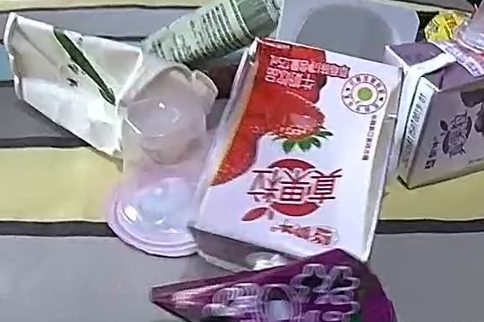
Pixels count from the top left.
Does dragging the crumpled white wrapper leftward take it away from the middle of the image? yes
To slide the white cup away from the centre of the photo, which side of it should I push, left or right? left
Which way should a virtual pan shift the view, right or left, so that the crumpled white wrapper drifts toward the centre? left
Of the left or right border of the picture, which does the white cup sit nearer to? right
